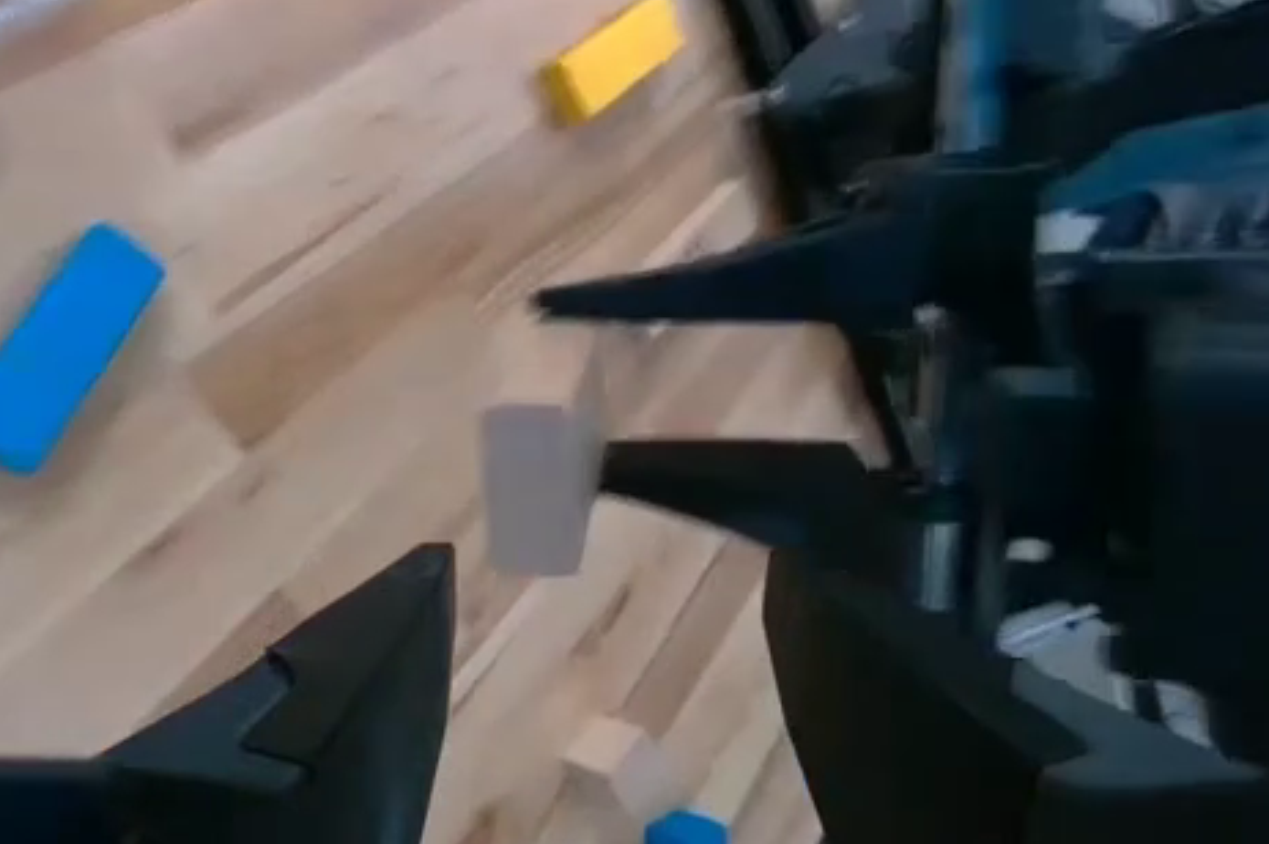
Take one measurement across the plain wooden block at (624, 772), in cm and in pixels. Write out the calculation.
True size ≈ 3.7 cm
Opposite edges: (598, 799), (654, 743)
Apparent size = √((654 − 598)² + (799 − 743)²) = 79 px
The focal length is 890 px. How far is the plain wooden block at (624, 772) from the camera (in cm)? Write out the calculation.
Distance from the camera = focal length × true size ÷ apparent size = 890 × 3.7 ÷ 79 = 41.7 cm
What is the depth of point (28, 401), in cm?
25.5
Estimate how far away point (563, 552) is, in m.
0.150
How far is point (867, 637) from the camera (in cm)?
8.1
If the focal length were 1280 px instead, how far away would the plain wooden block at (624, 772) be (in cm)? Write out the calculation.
Distance from the camera = focal length × true size ÷ apparent size = 1280 × 3.7 ÷ 79 = 59.9 cm
